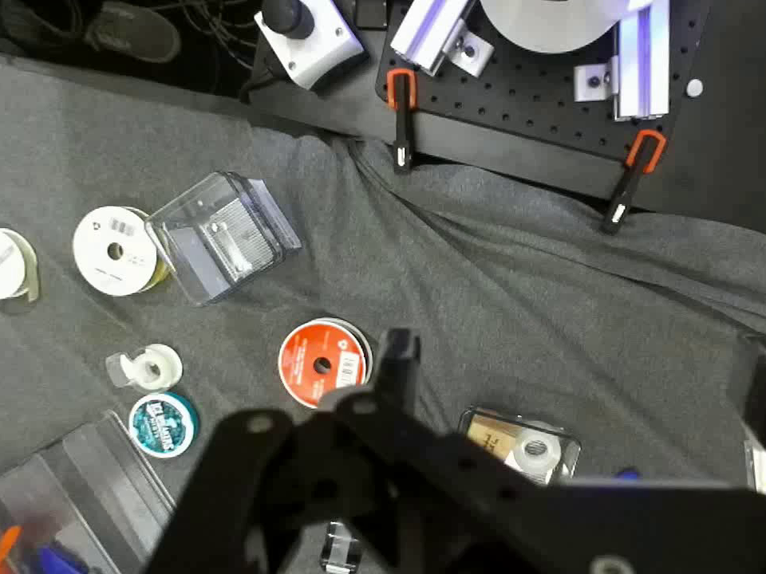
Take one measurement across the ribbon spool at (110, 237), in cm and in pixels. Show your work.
Real span ≈ 10.1 cm
Endpoints: (99, 208), (133, 293)
Apparent span = √((133 − 99)² + (293 − 208)²) = 92 px
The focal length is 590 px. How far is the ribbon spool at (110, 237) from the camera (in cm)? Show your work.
Depth = focal length × real span ÷ apparent span = 590 × 10.1 ÷ 92 = 64.8 cm
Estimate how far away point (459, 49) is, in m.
0.60
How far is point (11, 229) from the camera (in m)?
0.69
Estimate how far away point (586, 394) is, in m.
0.66
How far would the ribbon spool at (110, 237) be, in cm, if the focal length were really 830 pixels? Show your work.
Depth = focal length × real span ÷ apparent span = 830 × 10.1 ÷ 92 = 91.1 cm
